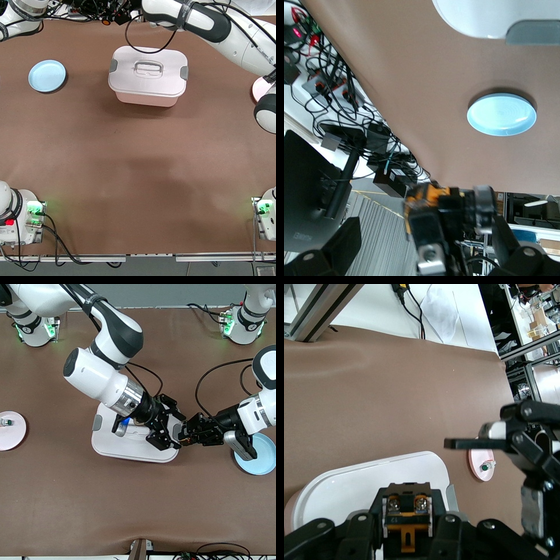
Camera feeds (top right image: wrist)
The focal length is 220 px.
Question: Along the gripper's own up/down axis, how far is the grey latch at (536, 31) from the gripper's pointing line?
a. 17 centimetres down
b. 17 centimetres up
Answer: b. 17 centimetres up

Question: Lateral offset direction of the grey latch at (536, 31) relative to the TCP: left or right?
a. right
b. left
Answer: a. right

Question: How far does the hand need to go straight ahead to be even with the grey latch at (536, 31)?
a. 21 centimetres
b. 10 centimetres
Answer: b. 10 centimetres

